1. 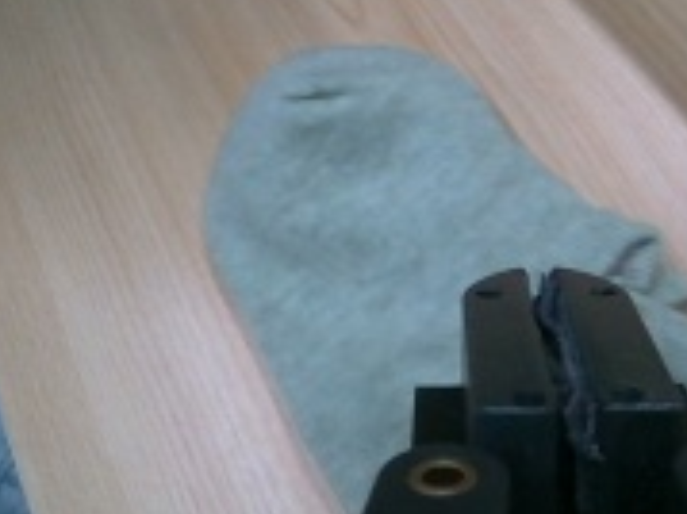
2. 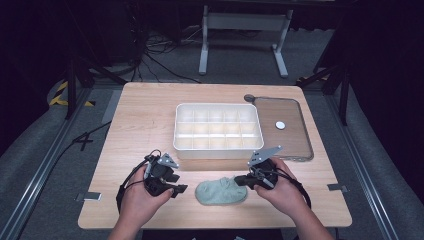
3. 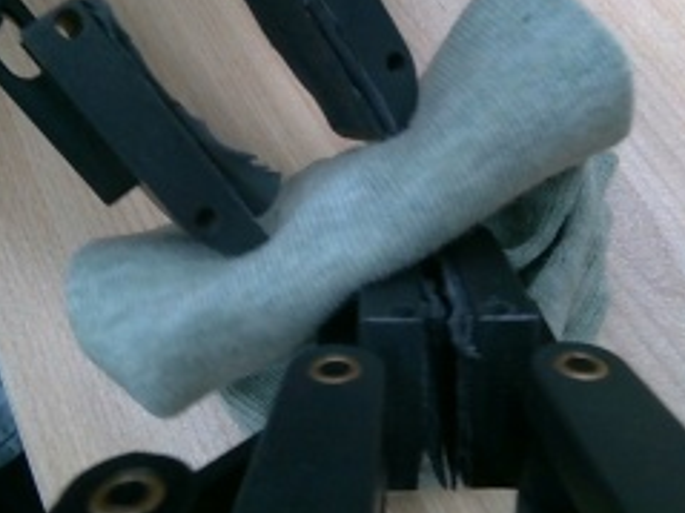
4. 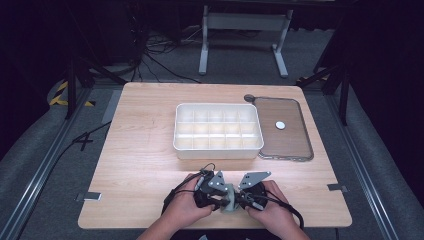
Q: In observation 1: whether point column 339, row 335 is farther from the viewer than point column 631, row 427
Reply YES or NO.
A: YES
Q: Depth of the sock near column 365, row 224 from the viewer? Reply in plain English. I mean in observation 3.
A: Somewhere near 7.1 cm.
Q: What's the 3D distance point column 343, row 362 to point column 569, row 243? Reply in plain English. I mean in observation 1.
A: Straight line: 5.5 cm.
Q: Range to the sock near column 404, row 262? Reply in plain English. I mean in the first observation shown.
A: 18.3 cm or so.
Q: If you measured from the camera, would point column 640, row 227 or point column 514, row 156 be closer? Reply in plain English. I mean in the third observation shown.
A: Point column 514, row 156 is closer.
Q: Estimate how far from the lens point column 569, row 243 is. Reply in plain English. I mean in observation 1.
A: Roughly 17.4 cm.
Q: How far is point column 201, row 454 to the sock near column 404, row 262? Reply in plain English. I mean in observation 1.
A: Straight line: 6.2 cm.
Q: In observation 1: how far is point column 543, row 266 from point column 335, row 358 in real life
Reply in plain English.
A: Just about 4.9 cm.
